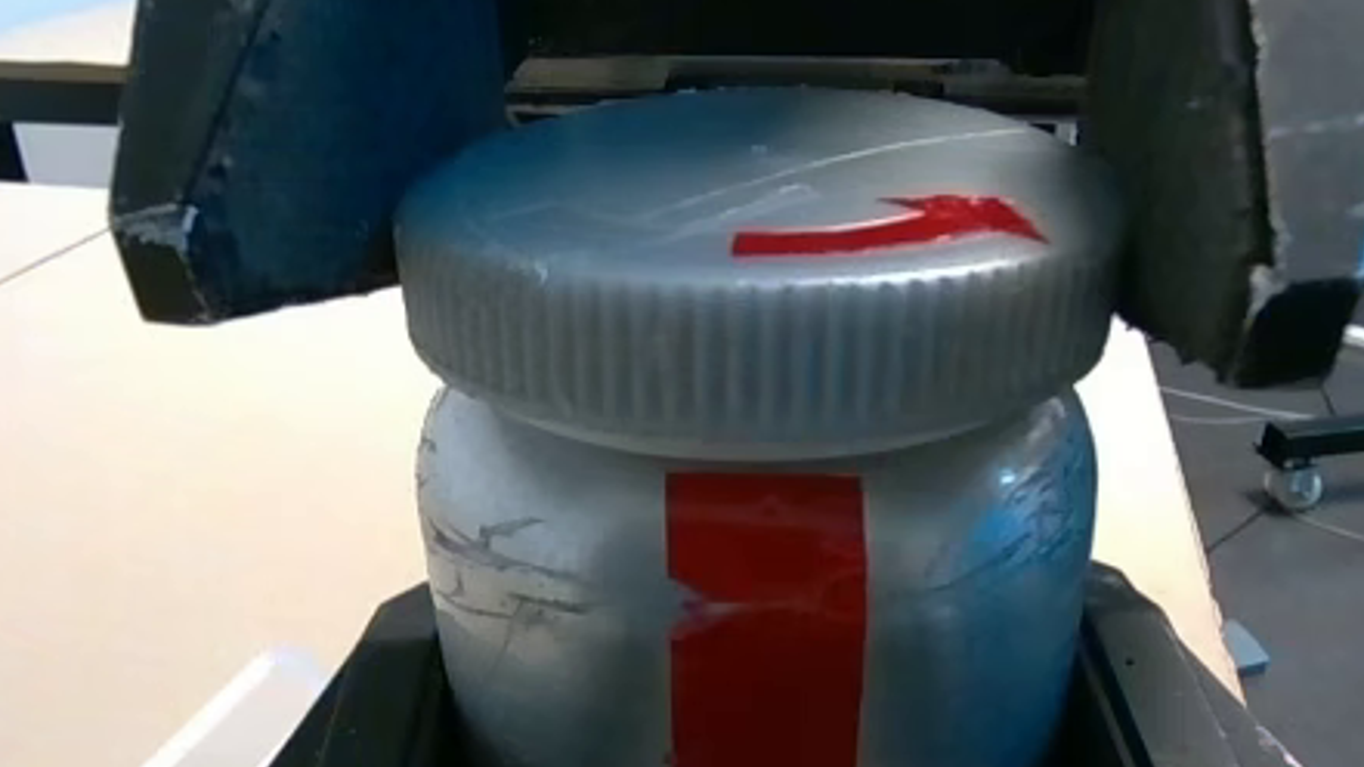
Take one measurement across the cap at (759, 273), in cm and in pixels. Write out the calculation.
True span ≈ 4.5 cm
Edges: (403, 273), (1115, 273)
Apparent span = 1115 − 403 = 712 px
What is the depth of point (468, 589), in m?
0.085
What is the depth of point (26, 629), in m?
0.383
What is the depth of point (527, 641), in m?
0.082
